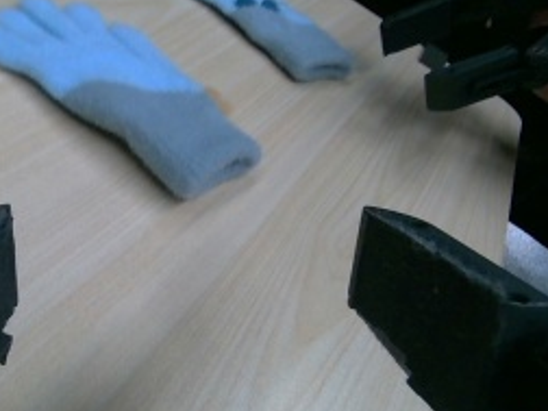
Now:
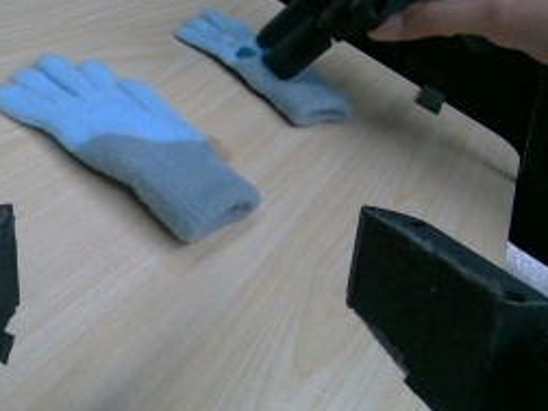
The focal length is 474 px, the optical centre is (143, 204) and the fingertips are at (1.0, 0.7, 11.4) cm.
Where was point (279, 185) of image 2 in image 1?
[281, 141]
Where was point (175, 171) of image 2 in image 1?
[171, 122]
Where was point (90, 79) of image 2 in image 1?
[78, 23]
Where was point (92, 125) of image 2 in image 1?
[80, 71]
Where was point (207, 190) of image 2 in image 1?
[206, 143]
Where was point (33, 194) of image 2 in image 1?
[15, 144]
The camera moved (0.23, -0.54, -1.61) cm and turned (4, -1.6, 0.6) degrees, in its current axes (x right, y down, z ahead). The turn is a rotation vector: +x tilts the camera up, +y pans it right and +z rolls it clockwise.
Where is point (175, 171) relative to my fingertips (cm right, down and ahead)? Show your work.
Match in image 1: (171, 122)
Lens distortion: small
Corrected for the turn = (171, 122) rotated by (-4, 1.6, -0.6) degrees = (183, 155)
Parallax in y = 155 - 171 = -16 px
Pixels from centre = 155 - 204 = -49 px
Depth = (focal length * move down - pixels from centre * move ahead) / parallax = (474 * (-0.54) - (-49) * (-1.61)) / (-16) = (-255.96 - 78.89) / (-16) = -334.85 / (-16) = 20.9 cm
Right of the camera = (x - centre x) * depth / focal length = (175 - 143) * 20.9 / 474 = 1.4 cm
Down from the camera = (y - centre y) * depth / focal length = (171 - 204) * 20.9 / 474 = -1.5 cm
From the fingertips = (right, down, depth) - fingertips = (1.4, -1.5, 20.9) - (1.0, 0.7, 11.4) = (0.4, -2.2, 9.5) cm
Would closing now pinch that exact spot? no
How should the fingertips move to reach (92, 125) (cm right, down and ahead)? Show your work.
Match in image 1: (80, 71)
Lens distortion: small
Corrected for the turn = (80, 71) rotated by (-4, 1.6, -0.6) degrees = (93, 107)
Parallax in y = 107 - 125 = -18 px
Pixels from centre = 107 - 204 = -97 px
Depth = (focal length * move down - pixels from centre * move ahead) / parallax = (474 * (-0.54) - (-97) * (-1.61)) / (-18) = (-255.96 - 156.17) / (-18) = -412.13 / (-18) = 22.9 cm
Right of the camera = (x - centre x) * depth / focal length = (92 - 143) * 22.9 / 474 = -2.5 cm
Down from the camera = (y - centre y) * depth / focal length = (125 - 204) * 22.9 / 474 = -3.8 cm
From the fingertips = (right, down, depth) - fingertips = (-2.5, -3.8, 22.9) - (1.0, 0.7, 11.4) = (-3.5, -4.5, 11.5) cm
Would closing now pinch that exact spot? no
